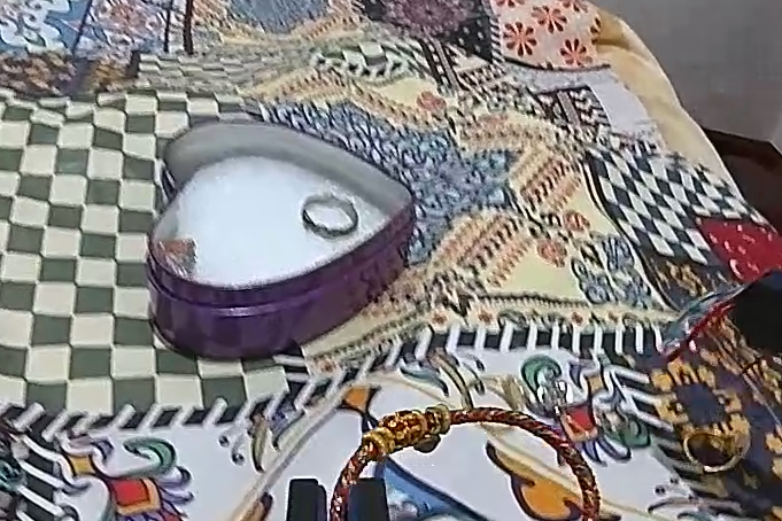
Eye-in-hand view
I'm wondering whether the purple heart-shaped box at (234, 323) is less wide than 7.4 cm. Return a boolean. false
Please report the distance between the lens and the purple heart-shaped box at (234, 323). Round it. about 23 cm
